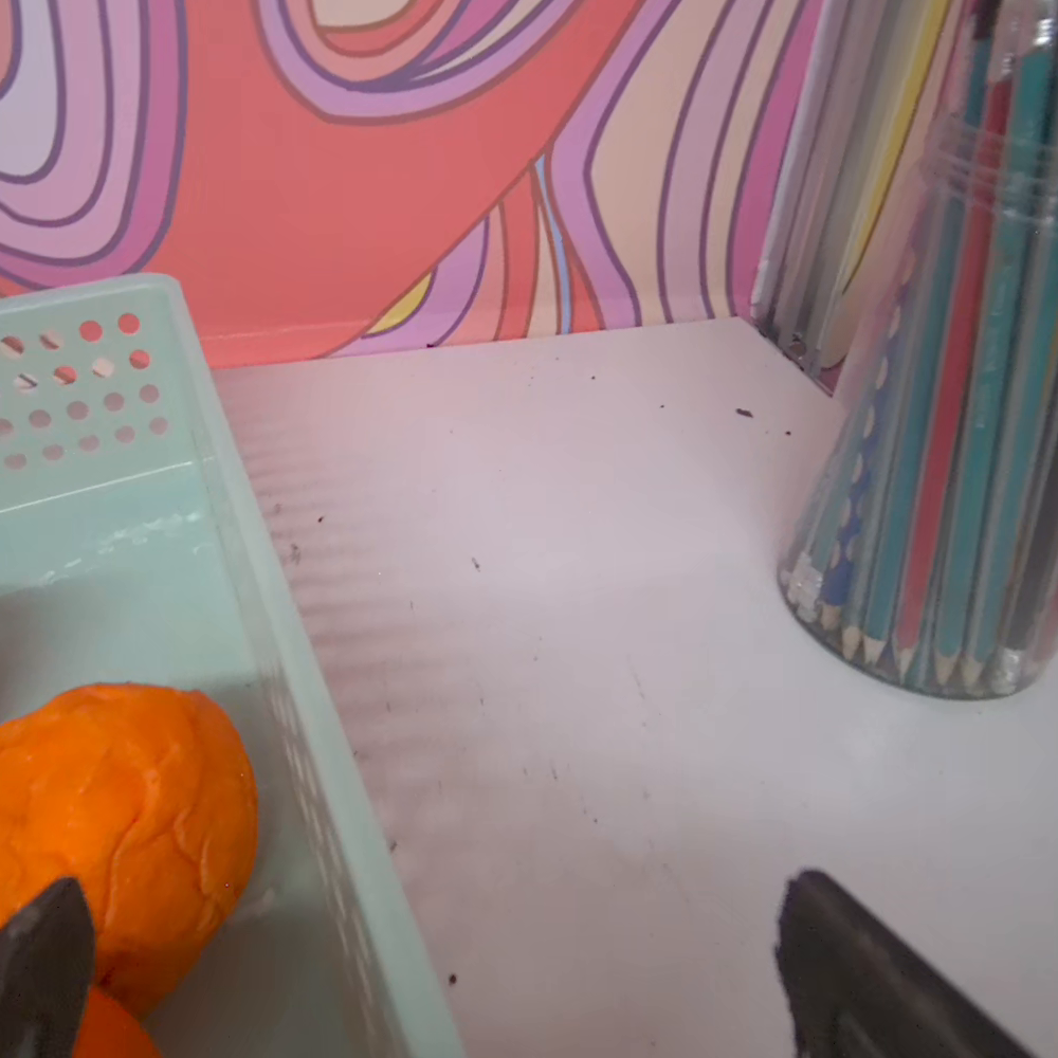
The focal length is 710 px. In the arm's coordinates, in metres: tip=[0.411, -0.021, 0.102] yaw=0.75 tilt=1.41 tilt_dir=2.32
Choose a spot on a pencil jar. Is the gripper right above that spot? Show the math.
Pencil jar: at (1057, 423)
Spot straight below the gripper: (448, 955)
Gap right in the picture ≈ 0.148 m
Gap up in the picture ≈ 0.104 m
Picture right, in the arm's axes = (cos(yaw), sin(yaw)) = (cos(0.75), sin(0.75)) = (0.732, 0.682)
Picture up, in the arm's axes = (-sin(yaw), cos(yaw)) = (-0.682, 0.732)
Move = gap right · picture right + gap up · picture up = 0.148 · (0.732, 0.682) + 0.104 · (-0.682, 0.732) = (0.037, 0.177) m
Target = tip + move = (0.411, -0.021) + (0.037, 0.177) = (0.448, 0.156) m
Distance to move = √(0.037² + 0.177²) = 0.181 m
Lined up (within 0.02 m)? 0.181 ≥ 0.02, so no
